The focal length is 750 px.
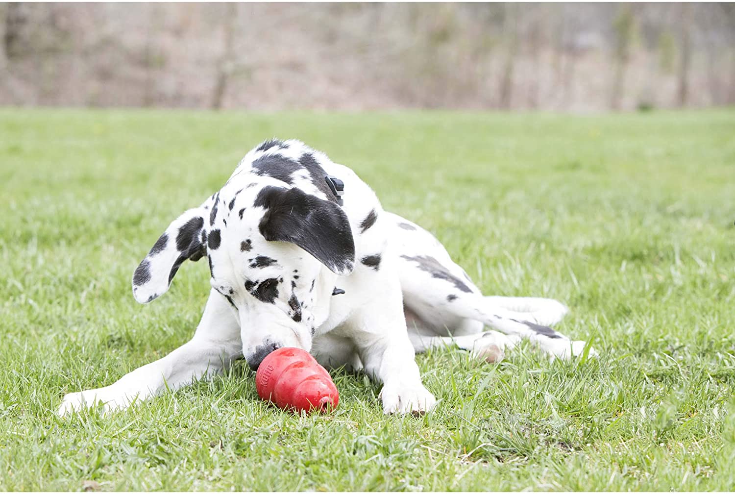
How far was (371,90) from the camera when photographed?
126 feet

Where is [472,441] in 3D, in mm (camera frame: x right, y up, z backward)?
(351, -653, -2510)

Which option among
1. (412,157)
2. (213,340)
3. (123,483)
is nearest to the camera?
(123,483)

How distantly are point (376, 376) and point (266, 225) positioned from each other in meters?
0.90

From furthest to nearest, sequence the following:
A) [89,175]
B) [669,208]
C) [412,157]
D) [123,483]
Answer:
[412,157]
[89,175]
[669,208]
[123,483]

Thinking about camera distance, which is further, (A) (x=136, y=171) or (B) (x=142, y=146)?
(B) (x=142, y=146)

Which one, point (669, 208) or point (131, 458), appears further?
point (669, 208)

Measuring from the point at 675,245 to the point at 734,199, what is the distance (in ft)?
10.3

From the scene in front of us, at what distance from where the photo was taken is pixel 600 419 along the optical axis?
8.87 feet

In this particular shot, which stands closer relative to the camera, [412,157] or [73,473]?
[73,473]

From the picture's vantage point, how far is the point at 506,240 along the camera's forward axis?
5.87 metres

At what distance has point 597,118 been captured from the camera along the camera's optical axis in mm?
24453

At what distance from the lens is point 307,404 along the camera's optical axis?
275cm

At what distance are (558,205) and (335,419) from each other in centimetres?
540

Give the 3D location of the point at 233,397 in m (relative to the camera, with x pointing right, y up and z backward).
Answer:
(-0.54, -0.60, -3.00)

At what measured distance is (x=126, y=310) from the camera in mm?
4336

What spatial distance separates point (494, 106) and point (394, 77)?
609cm

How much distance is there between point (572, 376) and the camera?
125 inches

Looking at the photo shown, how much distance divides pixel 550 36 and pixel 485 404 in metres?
45.6

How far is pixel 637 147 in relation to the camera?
1421 centimetres

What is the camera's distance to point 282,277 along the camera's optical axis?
2.89 meters

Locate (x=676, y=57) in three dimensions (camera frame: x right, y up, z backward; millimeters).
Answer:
(18776, 11510, -45406)

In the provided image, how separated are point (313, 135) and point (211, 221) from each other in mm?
12814
